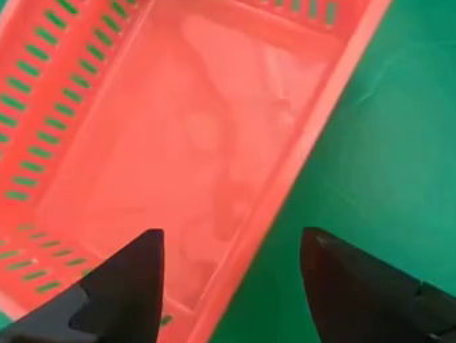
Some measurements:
With respect to the fingers, the loose orange-red basket at <160, 102> is located on the left.
In the wrist camera frame, the gripper points at the loose orange-red basket at <160, 102> by going up.
Depth-wise, along the approach, the loose orange-red basket at <160, 102> lies in front of the fingers by 0.10 meters.
